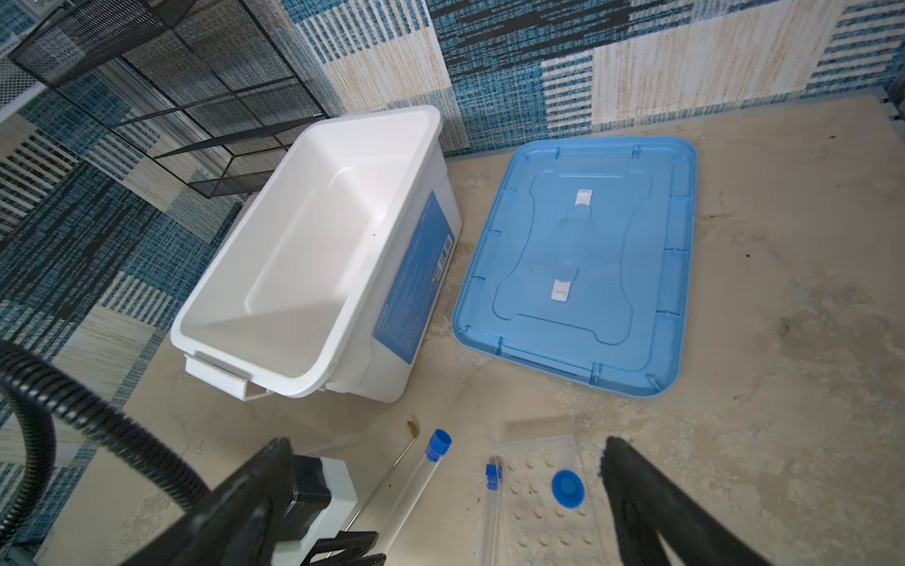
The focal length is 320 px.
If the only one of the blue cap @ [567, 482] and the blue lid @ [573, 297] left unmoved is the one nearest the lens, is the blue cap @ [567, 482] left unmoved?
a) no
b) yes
b
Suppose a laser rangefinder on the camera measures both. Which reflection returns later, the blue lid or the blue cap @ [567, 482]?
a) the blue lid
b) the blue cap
a
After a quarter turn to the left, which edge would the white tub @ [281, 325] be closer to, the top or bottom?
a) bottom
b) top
a
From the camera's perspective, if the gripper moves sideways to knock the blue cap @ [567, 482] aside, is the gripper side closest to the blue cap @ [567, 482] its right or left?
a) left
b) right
b
